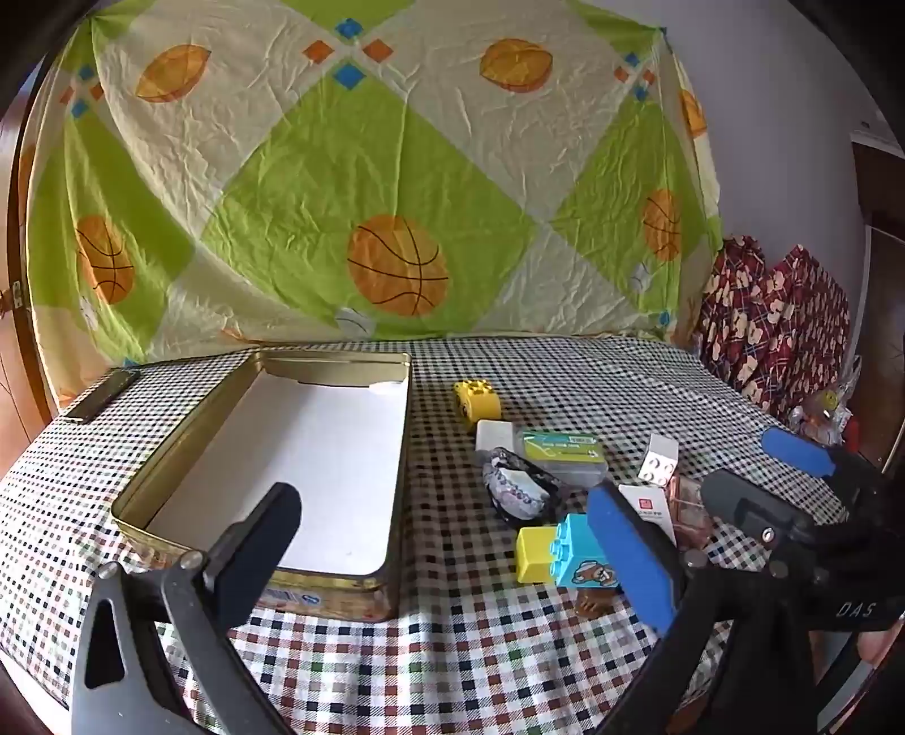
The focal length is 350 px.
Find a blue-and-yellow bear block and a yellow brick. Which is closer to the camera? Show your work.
Blue-and-yellow bear block: at (557, 556), depth ≈ 16.9 cm
Yellow brick: at (477, 400), depth ≈ 33.6 cm
Depths: 16.9 < 33.6
Closer: blue-and-yellow bear block
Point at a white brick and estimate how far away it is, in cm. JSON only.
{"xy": [659, 459], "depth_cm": 26.6}
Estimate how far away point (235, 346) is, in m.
0.498
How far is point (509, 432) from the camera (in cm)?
31.3
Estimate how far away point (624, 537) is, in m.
0.081
